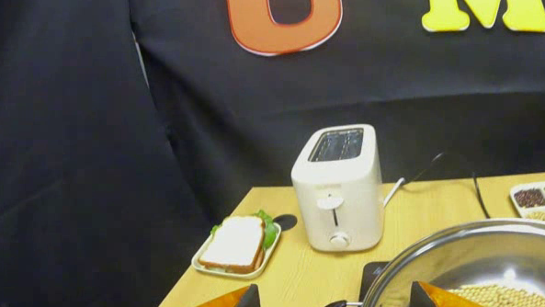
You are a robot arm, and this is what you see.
<question>Who is nearer to the camera, the point at 149,244 or the point at 365,177?</question>
<answer>point at 365,177</answer>
<question>For this image, determine the depth of the point at 415,5. In cm, please. No need to be exact.</question>
<answer>51</answer>
<question>How far does the camera sit from the point at 502,216, in cm? No need to be exact.</question>
<answer>38</answer>
<question>Which has the larger distance to the camera, the point at 187,75 or the point at 507,17?</question>
<answer>point at 187,75</answer>
<question>How far from the camera would you say the point at 397,120 is, in cm? No need to be exact.</question>
<answer>61</answer>
<question>What's the straight distance from the point at 415,5 over to the point at 397,120, in cm? No need to be exact.</question>
<answer>31</answer>
<question>Report the point-to-point distance between the point at 149,244 and the point at 502,216. In cm, please. No need to be exact.</question>
<answer>80</answer>
